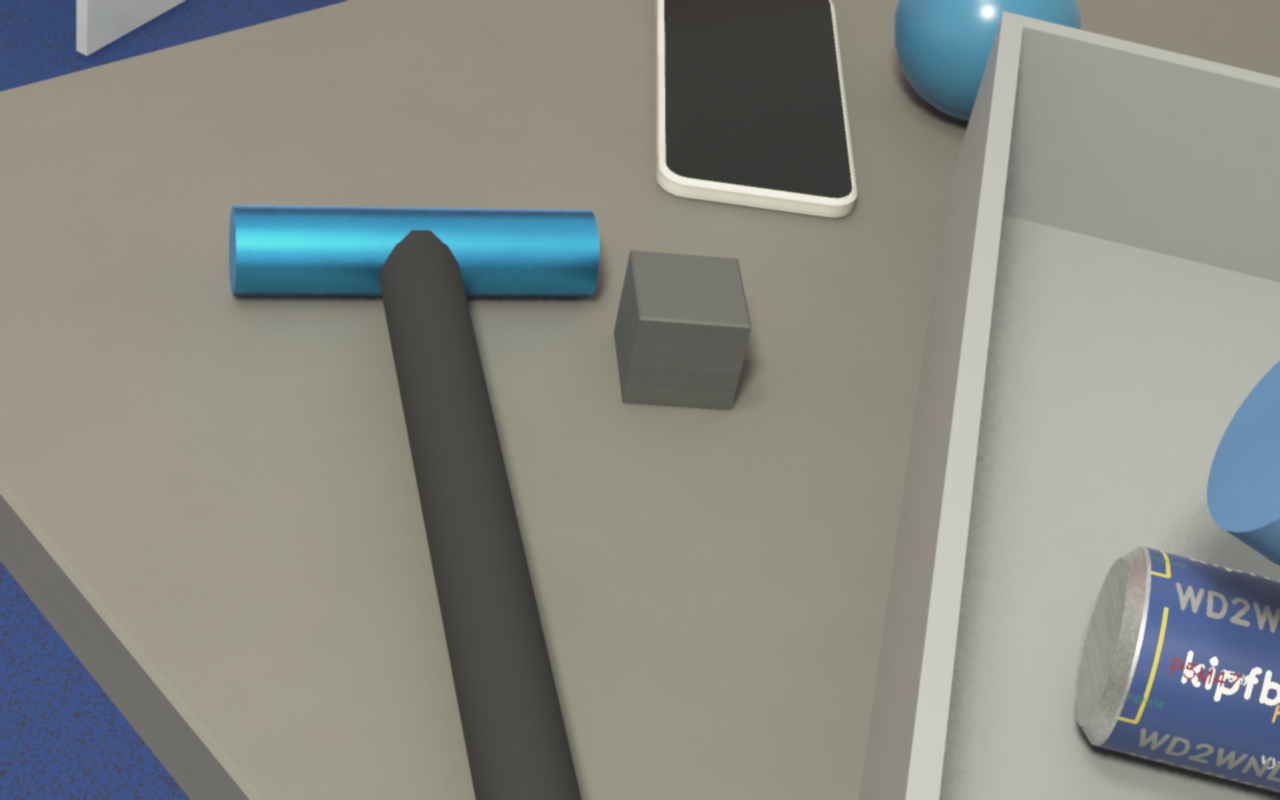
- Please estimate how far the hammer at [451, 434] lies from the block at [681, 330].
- 82mm
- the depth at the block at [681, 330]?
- 660mm
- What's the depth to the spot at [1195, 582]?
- 573mm
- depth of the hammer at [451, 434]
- 616mm
